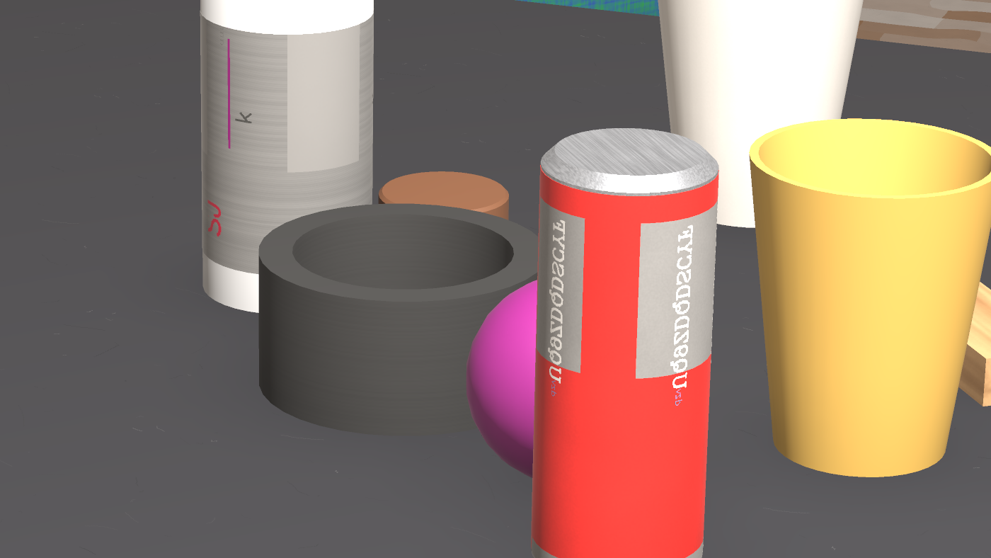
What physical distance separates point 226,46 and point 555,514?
0.273 meters

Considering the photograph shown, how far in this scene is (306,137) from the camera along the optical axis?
1.309 m

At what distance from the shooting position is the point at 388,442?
4.006 ft

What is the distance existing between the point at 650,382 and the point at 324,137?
0.262 metres

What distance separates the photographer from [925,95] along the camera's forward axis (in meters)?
1.598

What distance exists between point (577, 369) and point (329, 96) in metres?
0.252

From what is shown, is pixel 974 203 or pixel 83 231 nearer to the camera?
pixel 974 203

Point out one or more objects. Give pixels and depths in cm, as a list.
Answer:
- can [623, 345]: 108.1 cm

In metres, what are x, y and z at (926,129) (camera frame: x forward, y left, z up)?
(1.224, -0.144, 0.050)

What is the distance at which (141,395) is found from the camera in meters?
1.256

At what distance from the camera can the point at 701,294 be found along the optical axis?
1.088 metres

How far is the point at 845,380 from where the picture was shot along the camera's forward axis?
1186 mm

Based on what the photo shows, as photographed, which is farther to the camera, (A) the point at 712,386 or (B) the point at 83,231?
(B) the point at 83,231

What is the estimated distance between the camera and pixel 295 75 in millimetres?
1300

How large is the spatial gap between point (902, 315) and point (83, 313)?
0.319m

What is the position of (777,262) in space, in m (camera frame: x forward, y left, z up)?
(1.185, -0.091, 0.005)

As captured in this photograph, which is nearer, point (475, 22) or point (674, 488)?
point (674, 488)

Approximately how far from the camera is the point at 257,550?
3.733 ft
